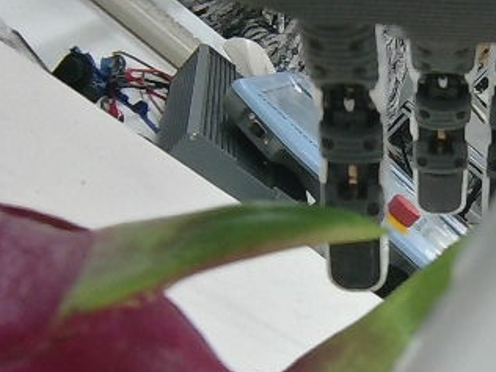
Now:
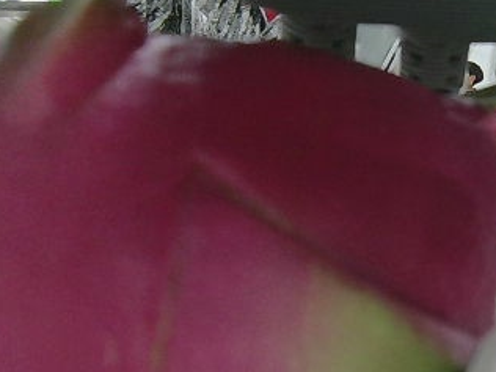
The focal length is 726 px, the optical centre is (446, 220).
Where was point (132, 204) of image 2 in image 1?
out of view
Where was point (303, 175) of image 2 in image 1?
out of view
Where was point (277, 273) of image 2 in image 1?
out of view
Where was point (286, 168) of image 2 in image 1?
out of view
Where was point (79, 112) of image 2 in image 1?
out of view
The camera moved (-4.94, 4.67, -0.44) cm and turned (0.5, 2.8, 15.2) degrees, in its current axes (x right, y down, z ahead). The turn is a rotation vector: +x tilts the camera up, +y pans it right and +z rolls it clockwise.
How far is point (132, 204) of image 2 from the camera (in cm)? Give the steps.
Match in image 1: out of view, so can't triangulate
Depth by eye ≈ 7.6 cm
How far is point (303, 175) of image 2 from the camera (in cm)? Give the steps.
Match in image 1: out of view, so can't triangulate
Depth by eye ≈ 7.9 cm
